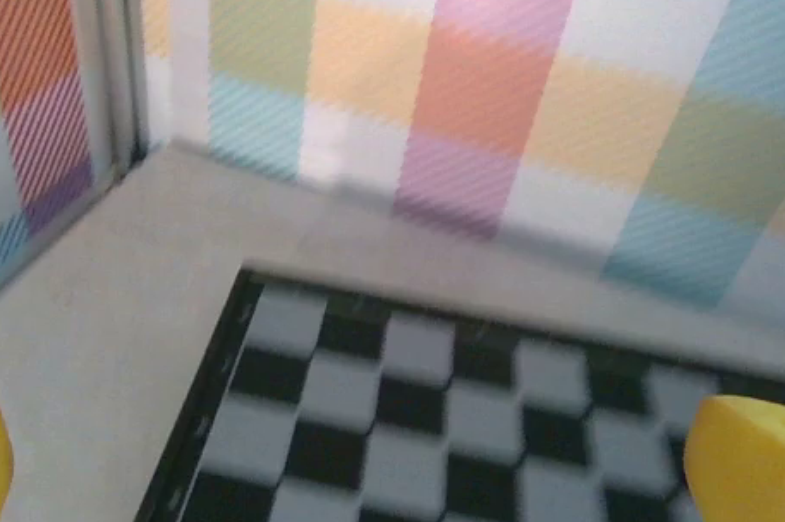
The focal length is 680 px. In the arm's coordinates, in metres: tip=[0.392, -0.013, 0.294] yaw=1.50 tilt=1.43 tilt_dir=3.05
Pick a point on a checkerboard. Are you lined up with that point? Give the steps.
Checkerboard: at (370, 442)
Going straight down, the gripper lands: below the picture
Error right in the picture ≈ 0.050 m
Error up in the picture ≈ 0.156 m
Picture right, in the arm's axes = (cos(yaw), sin(yaw)) = (cos(1.50), sin(1.50)) = (0.071, 0.997)
Picture up, in the arm's axes = (-sin(yaw), cos(yaw)) = (-0.997, 0.071)
Move = error right × picture right + error up × picture up = 0.050 × (0.071, 0.997) + 0.156 × (-0.997, 0.071) = (-0.152, 0.061) m
Goal = tip + move = (0.392, -0.013) + (-0.152, 0.061) = (0.240, 0.048) m
Length of the move = √((-0.152)² + 0.061²) = 0.164 m
Lined up (within 0.02 m)? 0.164 ≥ 0.02, so no
